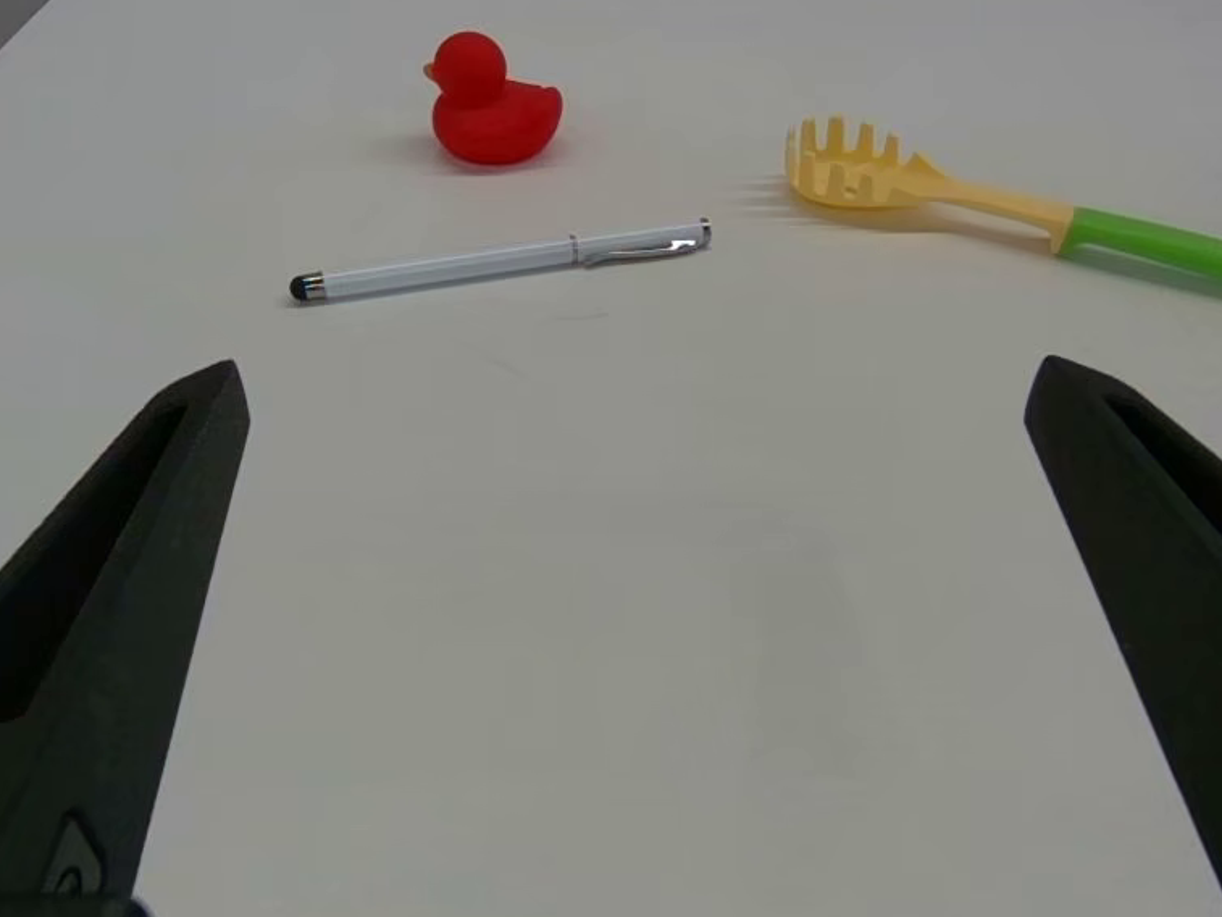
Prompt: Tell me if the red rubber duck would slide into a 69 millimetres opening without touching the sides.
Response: Yes

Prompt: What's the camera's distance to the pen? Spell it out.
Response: Three hundred forty-three millimetres

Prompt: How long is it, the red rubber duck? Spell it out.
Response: Fifty-two millimetres

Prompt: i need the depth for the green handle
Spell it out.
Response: Three hundred twenty-six millimetres

